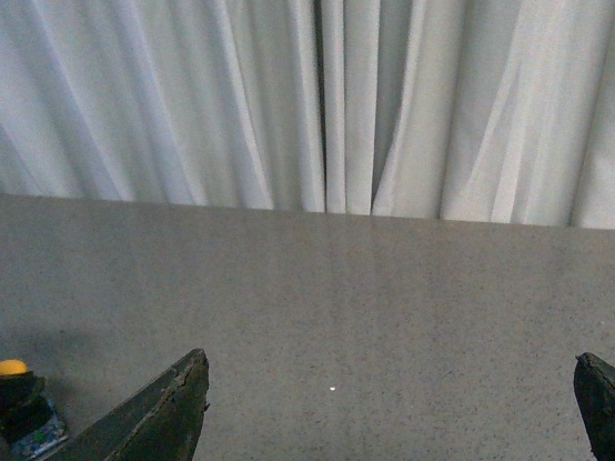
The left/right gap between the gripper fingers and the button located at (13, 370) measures 26 centimetres to the left.
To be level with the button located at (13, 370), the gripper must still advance 17 centimetres.
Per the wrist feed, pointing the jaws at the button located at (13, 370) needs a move down.
